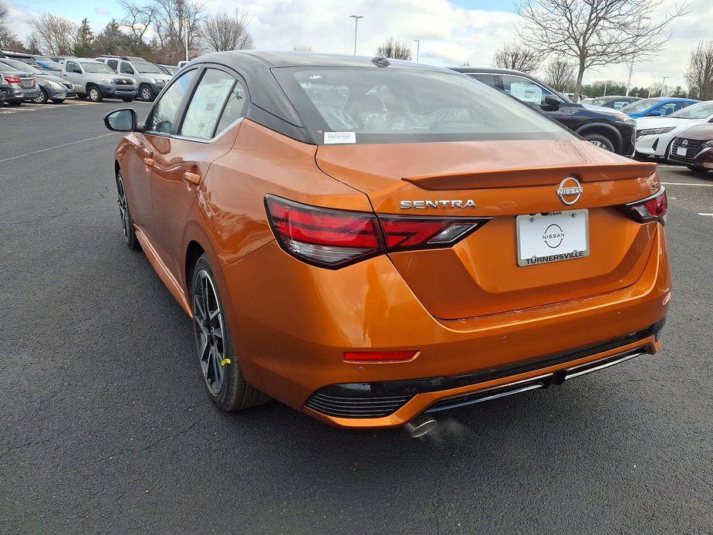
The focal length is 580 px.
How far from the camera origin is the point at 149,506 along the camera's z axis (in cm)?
208

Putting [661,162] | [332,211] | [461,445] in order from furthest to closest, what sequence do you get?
[661,162], [461,445], [332,211]

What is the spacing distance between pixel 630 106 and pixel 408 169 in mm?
18645

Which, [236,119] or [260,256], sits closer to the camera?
[260,256]

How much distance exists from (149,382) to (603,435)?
2.14 meters

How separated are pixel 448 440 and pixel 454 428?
0.09m

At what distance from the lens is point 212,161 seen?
2542 mm

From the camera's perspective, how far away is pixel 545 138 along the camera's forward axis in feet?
8.08

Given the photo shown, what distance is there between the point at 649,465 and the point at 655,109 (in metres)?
17.2

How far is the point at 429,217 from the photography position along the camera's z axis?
180 cm

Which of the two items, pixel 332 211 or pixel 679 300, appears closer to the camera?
pixel 332 211

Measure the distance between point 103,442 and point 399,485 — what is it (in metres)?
1.23

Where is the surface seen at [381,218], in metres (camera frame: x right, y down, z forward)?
(0.08, -0.15, 1.79)

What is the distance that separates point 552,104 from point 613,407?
8.43 meters

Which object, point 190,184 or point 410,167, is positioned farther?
point 190,184

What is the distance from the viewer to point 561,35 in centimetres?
2556

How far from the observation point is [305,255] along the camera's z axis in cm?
186

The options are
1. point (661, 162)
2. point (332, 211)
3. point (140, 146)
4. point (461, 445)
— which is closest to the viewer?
point (332, 211)

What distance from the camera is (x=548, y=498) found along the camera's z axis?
2139 millimetres

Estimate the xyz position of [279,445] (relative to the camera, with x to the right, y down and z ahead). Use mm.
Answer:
(-319, 738, 2436)

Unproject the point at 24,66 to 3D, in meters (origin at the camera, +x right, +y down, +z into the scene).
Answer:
(-12.53, -7.60, 22.27)

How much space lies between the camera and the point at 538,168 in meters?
1.94

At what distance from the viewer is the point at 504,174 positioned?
6.19 ft
